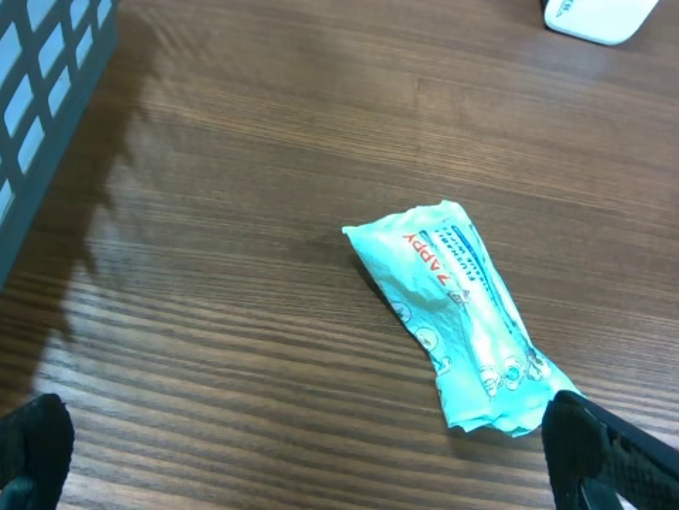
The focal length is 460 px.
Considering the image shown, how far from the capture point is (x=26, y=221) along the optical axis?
0.21m

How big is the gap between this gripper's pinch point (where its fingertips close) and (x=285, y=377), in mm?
131

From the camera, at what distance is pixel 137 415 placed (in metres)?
0.20

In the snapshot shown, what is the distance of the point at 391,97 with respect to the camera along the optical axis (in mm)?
347

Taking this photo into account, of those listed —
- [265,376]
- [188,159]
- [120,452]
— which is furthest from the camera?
[188,159]

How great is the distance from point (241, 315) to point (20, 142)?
0.410ft

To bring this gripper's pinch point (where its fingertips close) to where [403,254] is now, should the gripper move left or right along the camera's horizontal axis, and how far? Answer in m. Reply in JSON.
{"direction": "right", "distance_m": 0.038}

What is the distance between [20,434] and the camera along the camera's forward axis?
74mm

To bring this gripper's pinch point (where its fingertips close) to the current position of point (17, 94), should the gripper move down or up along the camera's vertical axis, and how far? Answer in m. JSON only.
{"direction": "up", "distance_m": 0.097}

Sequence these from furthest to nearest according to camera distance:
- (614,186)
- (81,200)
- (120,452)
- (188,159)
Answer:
(614,186) > (188,159) > (81,200) > (120,452)

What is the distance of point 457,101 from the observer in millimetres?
361

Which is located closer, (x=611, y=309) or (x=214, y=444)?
(x=214, y=444)

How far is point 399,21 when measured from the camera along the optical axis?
0.40 metres

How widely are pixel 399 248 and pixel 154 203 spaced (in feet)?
0.46

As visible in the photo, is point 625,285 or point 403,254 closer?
point 403,254

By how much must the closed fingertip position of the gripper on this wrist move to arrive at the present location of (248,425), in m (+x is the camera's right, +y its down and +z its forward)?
(-0.035, 0.044, 0.112)

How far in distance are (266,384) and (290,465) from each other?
0.04m

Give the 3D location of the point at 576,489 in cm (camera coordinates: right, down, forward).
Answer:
(4.3, 4.3, 8.5)

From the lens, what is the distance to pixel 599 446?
0.08m

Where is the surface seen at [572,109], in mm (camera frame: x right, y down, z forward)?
(190, -119, 385)

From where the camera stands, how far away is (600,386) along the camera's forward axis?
0.26m

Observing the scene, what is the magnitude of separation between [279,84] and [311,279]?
0.521ft

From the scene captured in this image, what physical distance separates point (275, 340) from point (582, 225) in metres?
0.22

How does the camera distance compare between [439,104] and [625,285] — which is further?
[439,104]

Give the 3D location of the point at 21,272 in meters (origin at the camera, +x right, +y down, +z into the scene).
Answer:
(-0.158, 0.009, 0.218)

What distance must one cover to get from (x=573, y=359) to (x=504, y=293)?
7.5 cm

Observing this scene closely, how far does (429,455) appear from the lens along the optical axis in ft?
0.72
